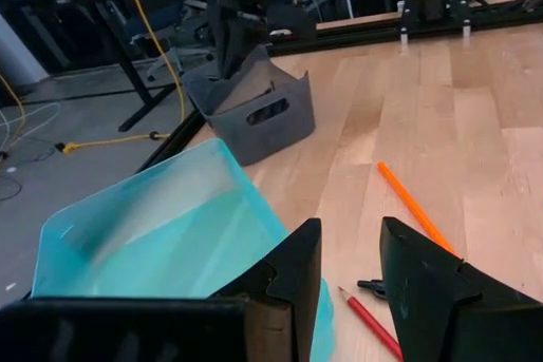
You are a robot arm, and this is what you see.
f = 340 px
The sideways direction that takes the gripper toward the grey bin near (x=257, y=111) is left.
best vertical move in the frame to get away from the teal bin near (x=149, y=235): up
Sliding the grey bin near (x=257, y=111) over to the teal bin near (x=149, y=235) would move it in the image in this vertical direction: down.
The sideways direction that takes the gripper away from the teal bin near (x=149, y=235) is right.
